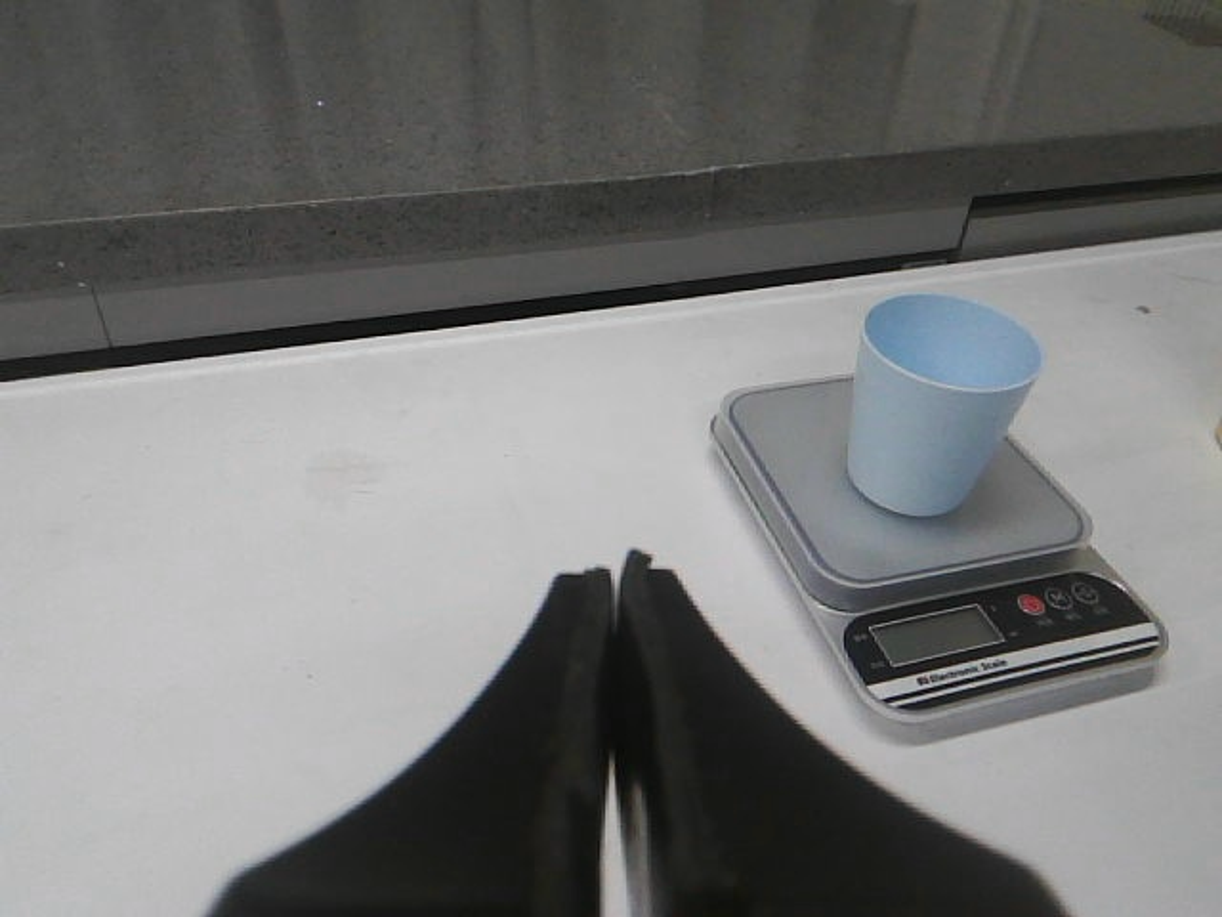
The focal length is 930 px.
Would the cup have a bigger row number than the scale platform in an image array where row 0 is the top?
no
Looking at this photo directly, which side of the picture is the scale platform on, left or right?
right
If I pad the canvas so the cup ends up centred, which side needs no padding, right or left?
left
